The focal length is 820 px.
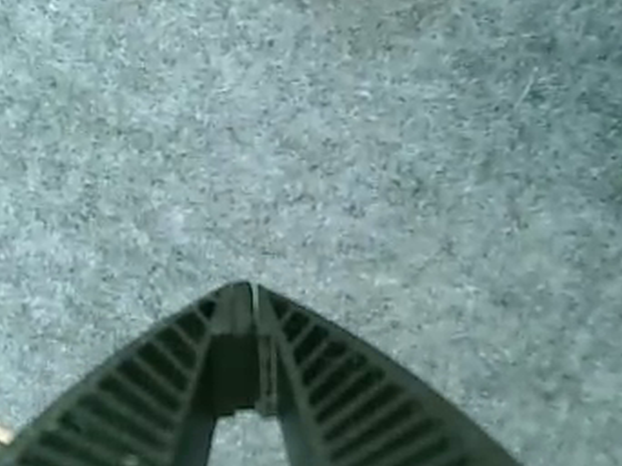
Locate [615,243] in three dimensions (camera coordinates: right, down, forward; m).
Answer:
(0.072, 0.002, 0.196)

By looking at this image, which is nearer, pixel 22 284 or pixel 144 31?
pixel 144 31

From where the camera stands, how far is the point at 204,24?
203 mm

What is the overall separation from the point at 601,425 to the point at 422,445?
0.128 m

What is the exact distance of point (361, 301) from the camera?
0.213 metres

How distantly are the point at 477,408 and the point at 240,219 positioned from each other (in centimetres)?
7.8

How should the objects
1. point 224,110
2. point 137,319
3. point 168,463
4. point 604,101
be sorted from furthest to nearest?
point 137,319 > point 224,110 > point 604,101 > point 168,463

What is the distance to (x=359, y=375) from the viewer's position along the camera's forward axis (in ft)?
0.359

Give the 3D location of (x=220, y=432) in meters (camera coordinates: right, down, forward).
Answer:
(-0.025, 0.055, 0.234)

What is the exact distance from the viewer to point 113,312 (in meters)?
0.231

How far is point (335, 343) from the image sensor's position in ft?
0.385

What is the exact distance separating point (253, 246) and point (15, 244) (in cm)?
7.0

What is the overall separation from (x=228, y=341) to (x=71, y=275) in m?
0.123

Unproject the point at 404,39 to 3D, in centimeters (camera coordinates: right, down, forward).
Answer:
(2.2, -4.6, 19.3)

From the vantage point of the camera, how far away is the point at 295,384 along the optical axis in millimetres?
109

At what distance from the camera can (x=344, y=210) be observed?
20.8cm

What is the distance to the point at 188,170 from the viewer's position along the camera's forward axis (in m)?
0.214

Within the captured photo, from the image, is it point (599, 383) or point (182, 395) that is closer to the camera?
point (182, 395)

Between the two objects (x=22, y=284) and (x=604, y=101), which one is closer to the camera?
(x=604, y=101)

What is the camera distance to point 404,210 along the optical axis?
0.671ft

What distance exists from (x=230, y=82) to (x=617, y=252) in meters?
0.103

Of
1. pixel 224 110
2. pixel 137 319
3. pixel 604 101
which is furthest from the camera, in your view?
pixel 137 319
